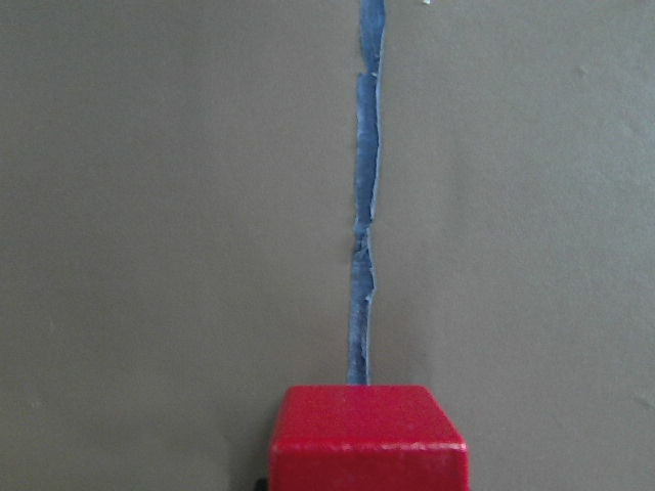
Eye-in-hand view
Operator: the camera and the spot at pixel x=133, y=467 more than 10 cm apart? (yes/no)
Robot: yes
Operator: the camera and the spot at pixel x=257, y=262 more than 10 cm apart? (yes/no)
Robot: yes
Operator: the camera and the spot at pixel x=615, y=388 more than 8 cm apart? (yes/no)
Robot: yes
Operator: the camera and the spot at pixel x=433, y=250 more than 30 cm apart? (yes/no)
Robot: no
